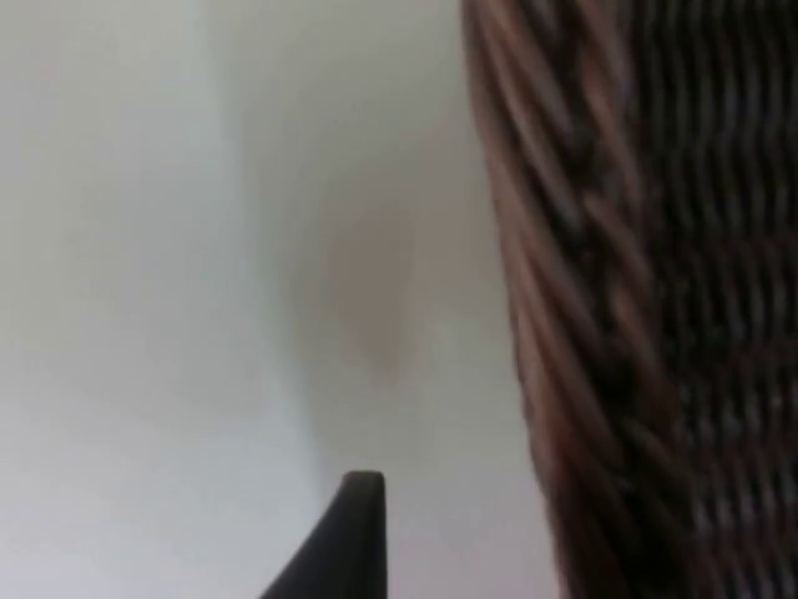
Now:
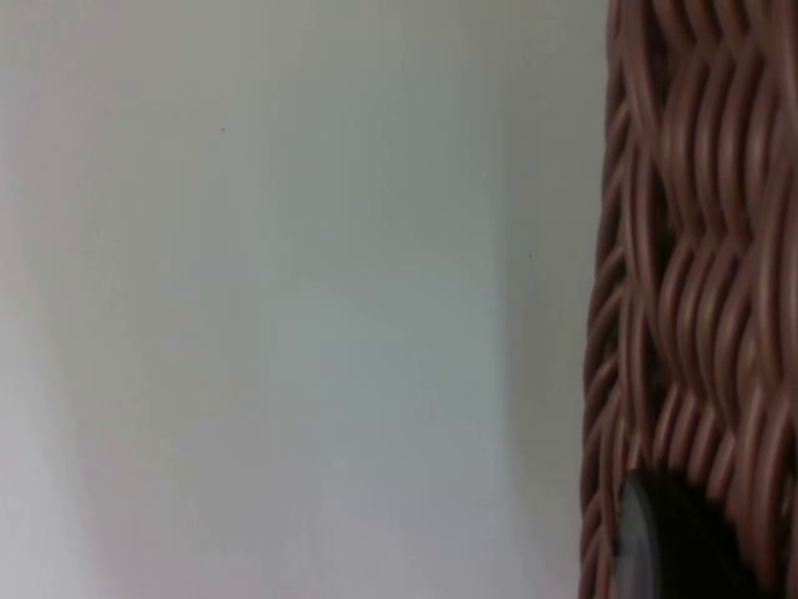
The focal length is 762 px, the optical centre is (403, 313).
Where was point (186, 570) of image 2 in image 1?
out of view
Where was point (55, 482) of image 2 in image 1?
out of view
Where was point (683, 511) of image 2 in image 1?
on the gripper
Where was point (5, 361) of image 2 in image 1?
out of view
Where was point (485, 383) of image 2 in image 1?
out of view
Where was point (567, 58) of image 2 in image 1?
out of view
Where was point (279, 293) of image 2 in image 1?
out of view
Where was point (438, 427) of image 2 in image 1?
out of view
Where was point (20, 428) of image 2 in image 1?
out of view
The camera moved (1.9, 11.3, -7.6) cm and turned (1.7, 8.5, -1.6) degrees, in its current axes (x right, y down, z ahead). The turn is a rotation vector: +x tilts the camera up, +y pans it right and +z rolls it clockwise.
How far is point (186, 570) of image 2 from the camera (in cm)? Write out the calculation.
In image 1: out of view, so can't triangulate
Estimated depth: about 24.9 cm
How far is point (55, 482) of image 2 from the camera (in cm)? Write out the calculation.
In image 1: out of view, so can't triangulate
Estimated depth: about 22.8 cm
